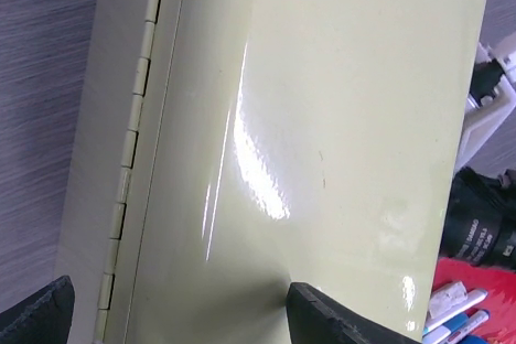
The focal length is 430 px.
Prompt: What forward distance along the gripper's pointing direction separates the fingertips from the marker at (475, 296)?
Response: 15.5 cm

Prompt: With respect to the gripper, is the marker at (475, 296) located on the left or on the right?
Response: right

